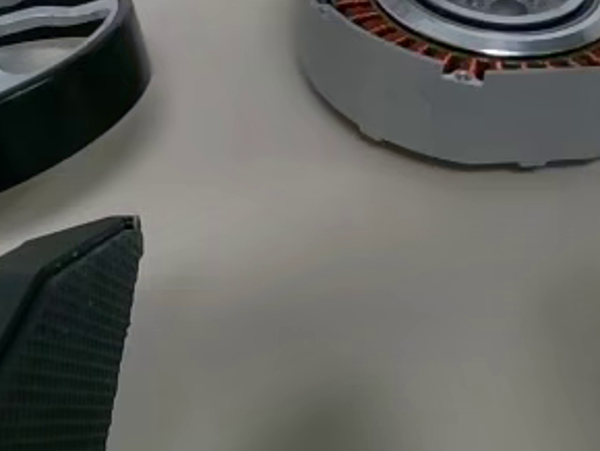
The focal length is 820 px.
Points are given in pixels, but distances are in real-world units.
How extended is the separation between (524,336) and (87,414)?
79 mm

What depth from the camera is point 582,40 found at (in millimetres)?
166

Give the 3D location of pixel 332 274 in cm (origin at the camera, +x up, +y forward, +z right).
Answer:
(-0.9, 14.9, 0.6)

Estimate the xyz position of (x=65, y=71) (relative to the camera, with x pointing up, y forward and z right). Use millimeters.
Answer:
(26, 138, -39)

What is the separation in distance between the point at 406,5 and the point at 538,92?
0.125ft

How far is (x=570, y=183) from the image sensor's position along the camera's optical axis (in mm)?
167

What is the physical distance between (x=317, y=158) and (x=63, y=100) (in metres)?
0.055

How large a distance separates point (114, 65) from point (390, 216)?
5.9 cm

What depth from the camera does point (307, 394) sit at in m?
0.131

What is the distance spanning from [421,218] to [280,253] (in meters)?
0.029

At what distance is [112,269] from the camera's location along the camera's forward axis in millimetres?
96

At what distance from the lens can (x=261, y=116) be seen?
18.0 cm

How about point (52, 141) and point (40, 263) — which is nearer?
point (40, 263)

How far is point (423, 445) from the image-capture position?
125 millimetres

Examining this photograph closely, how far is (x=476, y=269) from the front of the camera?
15.0 centimetres

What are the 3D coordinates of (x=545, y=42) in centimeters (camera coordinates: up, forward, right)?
(3.7, 16.5, 5.0)

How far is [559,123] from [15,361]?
0.120 metres

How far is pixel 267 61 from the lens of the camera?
194 millimetres

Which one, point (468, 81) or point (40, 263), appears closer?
point (40, 263)

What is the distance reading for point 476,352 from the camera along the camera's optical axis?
0.446ft
